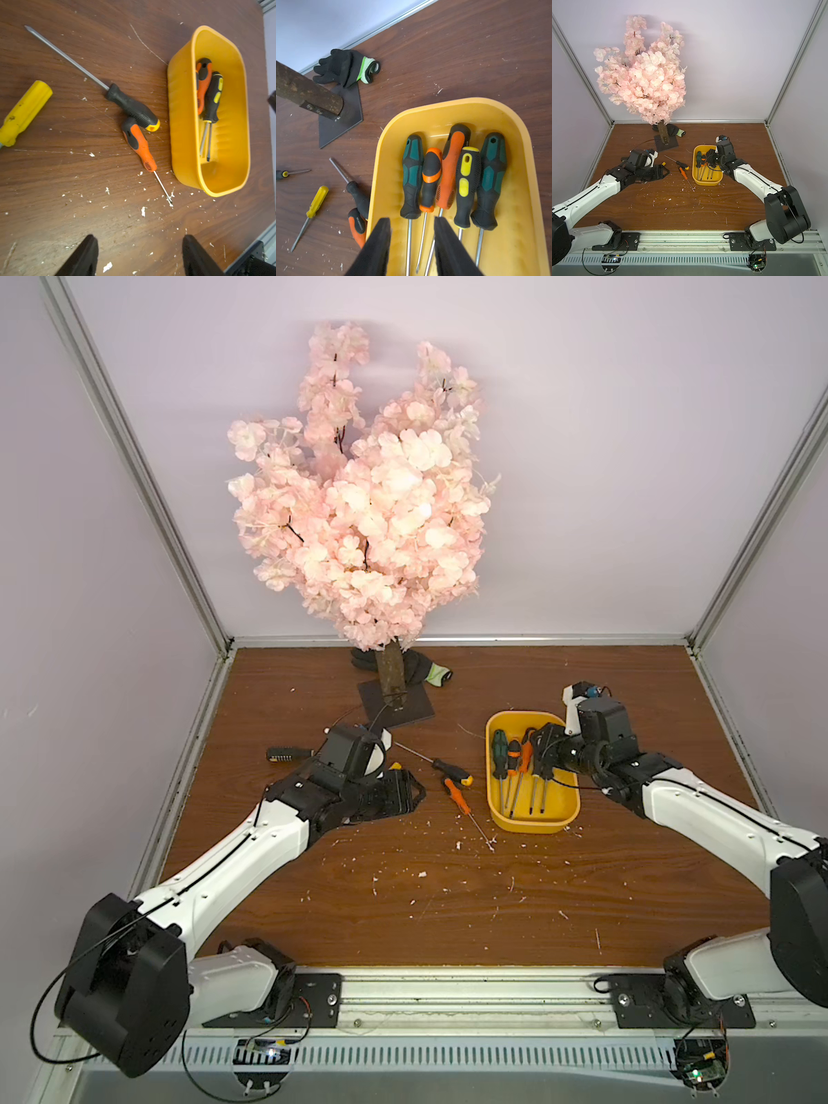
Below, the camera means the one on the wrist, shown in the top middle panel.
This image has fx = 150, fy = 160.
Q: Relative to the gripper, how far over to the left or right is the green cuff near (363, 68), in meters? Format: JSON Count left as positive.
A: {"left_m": 0.098}
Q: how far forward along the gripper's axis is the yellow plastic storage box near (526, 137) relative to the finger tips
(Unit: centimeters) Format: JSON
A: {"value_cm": 5.8}
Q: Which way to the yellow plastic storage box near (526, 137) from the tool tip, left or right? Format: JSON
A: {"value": "right"}
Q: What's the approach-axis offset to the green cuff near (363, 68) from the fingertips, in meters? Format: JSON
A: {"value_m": 0.320}
